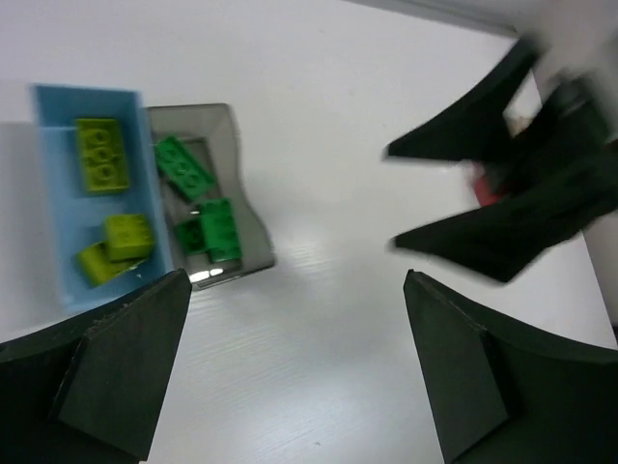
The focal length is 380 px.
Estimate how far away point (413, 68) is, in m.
0.620
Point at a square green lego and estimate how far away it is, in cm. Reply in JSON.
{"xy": [129, 239], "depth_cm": 30.3}
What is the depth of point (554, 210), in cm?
18.6
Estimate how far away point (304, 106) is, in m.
0.484
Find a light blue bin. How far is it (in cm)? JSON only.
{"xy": [78, 212], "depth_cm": 32.6}
